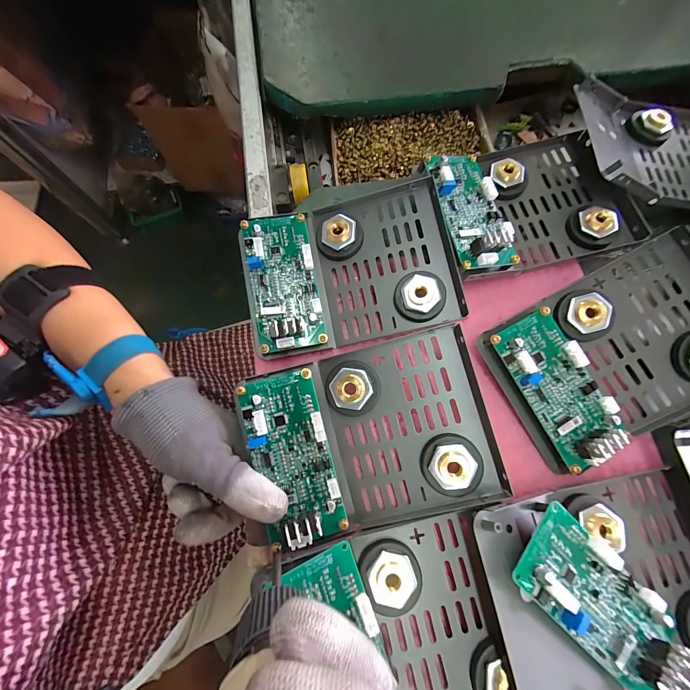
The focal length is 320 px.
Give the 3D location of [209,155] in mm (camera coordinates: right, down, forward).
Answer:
(-338, -474, 800)

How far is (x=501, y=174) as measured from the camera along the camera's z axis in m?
0.28

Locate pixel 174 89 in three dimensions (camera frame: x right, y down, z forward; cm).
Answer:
(-49.1, -73.4, 91.9)

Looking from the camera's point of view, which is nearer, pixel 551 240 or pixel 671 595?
pixel 671 595

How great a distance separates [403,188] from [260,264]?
13.0 cm

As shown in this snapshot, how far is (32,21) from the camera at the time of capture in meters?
0.83

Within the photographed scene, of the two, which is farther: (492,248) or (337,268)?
(337,268)

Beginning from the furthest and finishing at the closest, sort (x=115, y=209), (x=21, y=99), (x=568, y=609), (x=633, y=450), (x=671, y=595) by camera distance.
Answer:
(x=115, y=209) → (x=21, y=99) → (x=633, y=450) → (x=671, y=595) → (x=568, y=609)

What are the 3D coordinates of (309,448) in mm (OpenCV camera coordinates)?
(-24, 68, 211)

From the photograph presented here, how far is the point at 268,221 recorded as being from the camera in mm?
253

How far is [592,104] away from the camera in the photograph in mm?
296

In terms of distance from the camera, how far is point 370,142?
35.8 centimetres

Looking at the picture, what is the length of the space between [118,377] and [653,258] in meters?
0.39

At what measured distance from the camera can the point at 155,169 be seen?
101.9cm

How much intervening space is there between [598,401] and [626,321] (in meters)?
0.07

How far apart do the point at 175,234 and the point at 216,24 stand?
756mm

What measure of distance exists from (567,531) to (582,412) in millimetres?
80

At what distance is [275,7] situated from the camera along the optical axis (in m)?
0.38

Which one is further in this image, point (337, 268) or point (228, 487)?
point (337, 268)

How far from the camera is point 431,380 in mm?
220

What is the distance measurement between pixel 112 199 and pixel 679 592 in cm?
140.6

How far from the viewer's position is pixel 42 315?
214 millimetres

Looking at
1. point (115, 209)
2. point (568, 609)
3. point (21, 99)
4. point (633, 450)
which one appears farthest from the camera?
point (115, 209)
